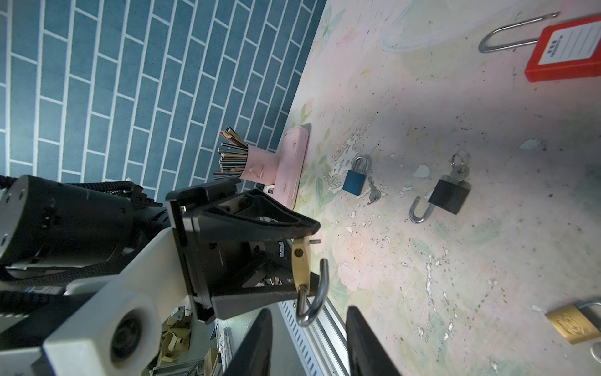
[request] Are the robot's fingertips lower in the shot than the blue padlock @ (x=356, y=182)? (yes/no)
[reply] yes
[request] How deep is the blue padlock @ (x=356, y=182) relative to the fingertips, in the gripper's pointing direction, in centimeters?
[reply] 26.8 centimeters
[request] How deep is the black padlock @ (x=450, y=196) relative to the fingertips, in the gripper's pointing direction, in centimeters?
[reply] 14.9 centimeters
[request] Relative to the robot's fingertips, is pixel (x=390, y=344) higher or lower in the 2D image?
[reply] lower
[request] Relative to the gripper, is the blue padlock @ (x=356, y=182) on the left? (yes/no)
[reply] no
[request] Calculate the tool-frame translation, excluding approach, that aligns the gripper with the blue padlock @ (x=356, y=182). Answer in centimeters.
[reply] right by 9.0 centimeters / down by 5.3 centimeters
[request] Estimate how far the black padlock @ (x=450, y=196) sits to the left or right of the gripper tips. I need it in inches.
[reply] right by 6.5 inches
